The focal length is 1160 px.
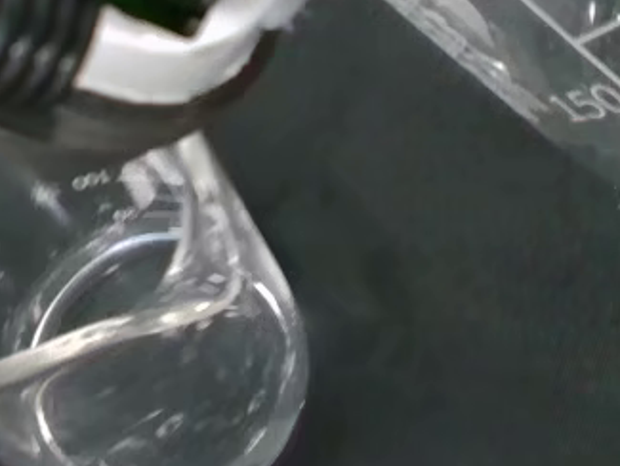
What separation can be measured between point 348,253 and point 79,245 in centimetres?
6.6

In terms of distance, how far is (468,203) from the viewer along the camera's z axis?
0.262 metres

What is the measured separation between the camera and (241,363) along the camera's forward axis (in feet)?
0.839

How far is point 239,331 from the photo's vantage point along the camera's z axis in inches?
10.21

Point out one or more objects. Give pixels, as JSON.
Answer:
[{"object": "standing beaker", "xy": [44, 333]}]

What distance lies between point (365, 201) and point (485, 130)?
3.2 cm

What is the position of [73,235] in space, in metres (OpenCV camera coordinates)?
(-0.057, 0.001, 0.279)

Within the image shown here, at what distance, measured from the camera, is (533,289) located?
9.88 inches

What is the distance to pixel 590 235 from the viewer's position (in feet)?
0.831

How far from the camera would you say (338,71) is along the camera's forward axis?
0.933ft

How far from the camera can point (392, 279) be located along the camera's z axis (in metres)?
0.259

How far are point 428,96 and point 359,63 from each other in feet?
0.065

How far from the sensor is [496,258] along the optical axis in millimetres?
256

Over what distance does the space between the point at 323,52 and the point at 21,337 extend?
100 mm

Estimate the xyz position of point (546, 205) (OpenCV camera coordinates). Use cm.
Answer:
(5.2, -0.6, 25.8)
